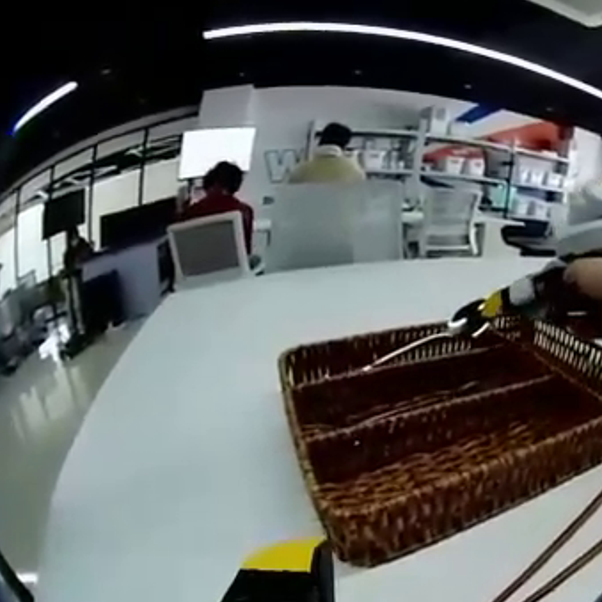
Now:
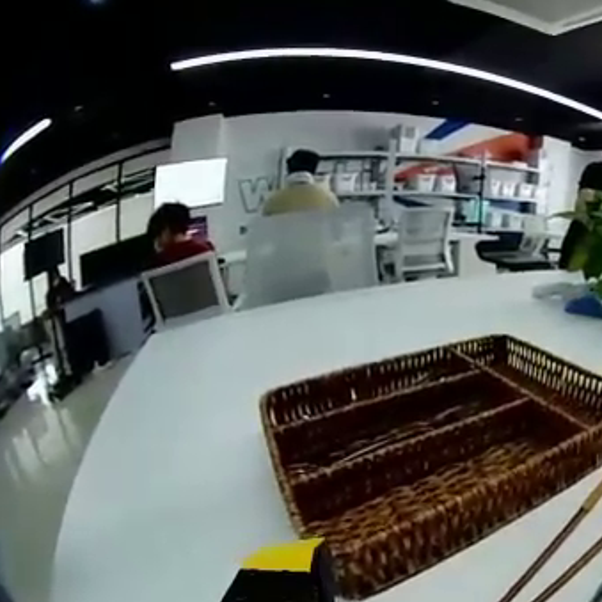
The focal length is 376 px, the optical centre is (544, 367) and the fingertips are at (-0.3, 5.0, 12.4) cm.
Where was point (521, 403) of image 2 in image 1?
[548, 379]
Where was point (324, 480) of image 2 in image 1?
[341, 440]
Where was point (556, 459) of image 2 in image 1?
[584, 436]
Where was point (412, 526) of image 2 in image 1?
[434, 491]
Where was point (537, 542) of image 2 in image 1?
[559, 519]
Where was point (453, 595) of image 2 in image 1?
[471, 567]
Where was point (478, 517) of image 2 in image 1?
[501, 489]
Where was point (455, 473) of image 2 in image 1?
[477, 444]
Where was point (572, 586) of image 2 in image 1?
[593, 568]
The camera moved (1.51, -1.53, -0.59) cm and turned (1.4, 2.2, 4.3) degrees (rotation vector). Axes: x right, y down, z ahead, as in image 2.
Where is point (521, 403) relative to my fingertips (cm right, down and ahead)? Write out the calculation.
Match in image 1: (548, 379)
Lens distortion: small
With the camera's turn undone = (548, 379) rotated by (-1.4, -2.2, -4.3) degrees = (535, 388)
Parallax in y = 388 - 403 = -15 px
Pixels from centre = 388 - 367 = 21 px
Depth = (focal length × move down - pixels from centre × move ahead) / parallax = (376 × (-1.53) - 21 × (-0.59)) / (-15) = (-575.28 - (-12.39)) / (-15) = -562.89 / (-15) = 37.5 cm
Right of the camera = (x - centre x) × depth / focal length = (521 - 544) × 37.5 / 376 = -2.3 cm
Down from the camera = (y - centre y) × depth / focal length = (403 - 367) × 37.5 / 376 = 3.6 cm
From the fingertips = (right, down, depth) - fingertips = (-2.3, 3.6, 37.5) - (-0.3, 5.0, 12.4) = (-2.0, -1.4, 25.1) cm
Between the fingers? no
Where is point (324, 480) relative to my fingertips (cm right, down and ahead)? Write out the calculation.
Match in image 1: (341, 440)
Lens distortion: too large to triangulate
Estimated depth ≈ 23.6 cm
Right of the camera ≈ -16.4 cm
Down from the camera ≈ 8.4 cm
From the fingertips = (right, down, depth) - fingertips = (-16.4, 8.4, 23.6) - (-0.3, 5.0, 12.4) = (-16.1, 3.4, 11.2) cm
Between the fingers? no
